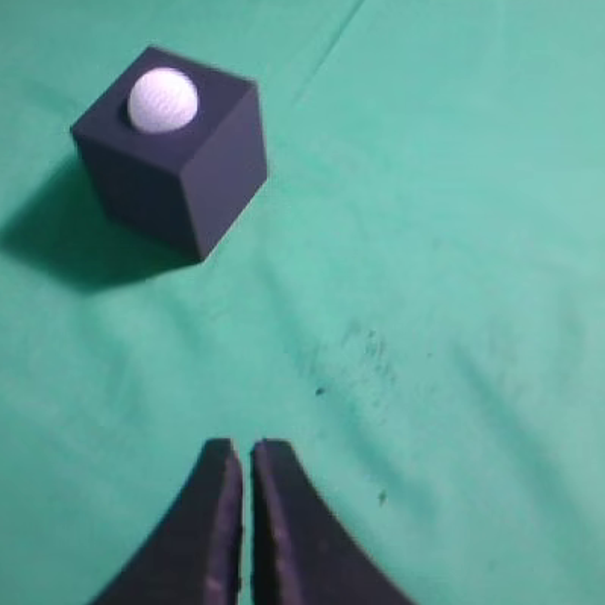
Input: If I flick the cube at [176, 144] sideways toward whichever left-or-right border of the image is farthest, does it go right or left?
Output: right
Input: If the arm's fingers were set just wide enough for the ball, would they be too wide for the cube at [176, 144]?
Output: no
Input: Would shoving the cube at [176, 144] leftward bring it closer to the middle of the picture?
Output: no
Input: When carrying the ball past obstacles, does the arm need less clearance than with the cube at [176, 144]?
Output: yes
Input: A crop window starts centred on the image; to move it farther from the ball, should it slide right or left?
Output: right
